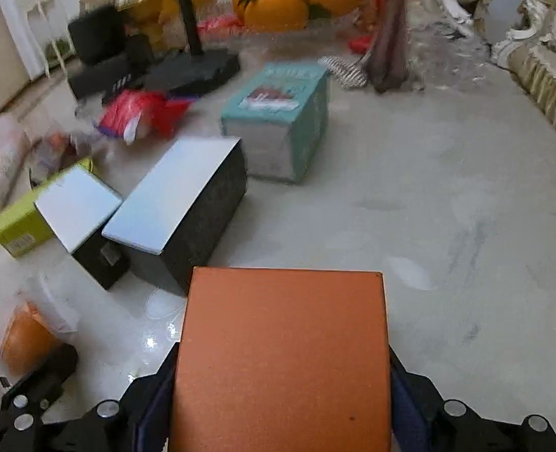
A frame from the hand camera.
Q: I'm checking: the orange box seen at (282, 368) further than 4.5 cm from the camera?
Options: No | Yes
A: Yes
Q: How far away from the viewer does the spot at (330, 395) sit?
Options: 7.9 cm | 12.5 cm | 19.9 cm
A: 7.9 cm
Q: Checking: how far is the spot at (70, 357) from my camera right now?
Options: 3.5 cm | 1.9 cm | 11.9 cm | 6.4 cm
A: 11.9 cm
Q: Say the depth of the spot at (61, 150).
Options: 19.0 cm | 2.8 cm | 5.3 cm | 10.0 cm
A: 19.0 cm
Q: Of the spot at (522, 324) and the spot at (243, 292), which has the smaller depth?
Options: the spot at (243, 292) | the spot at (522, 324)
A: the spot at (243, 292)
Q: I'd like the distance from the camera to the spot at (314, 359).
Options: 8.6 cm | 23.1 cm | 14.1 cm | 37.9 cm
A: 8.6 cm
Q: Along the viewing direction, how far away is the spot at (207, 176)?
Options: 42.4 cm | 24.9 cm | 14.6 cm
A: 14.6 cm
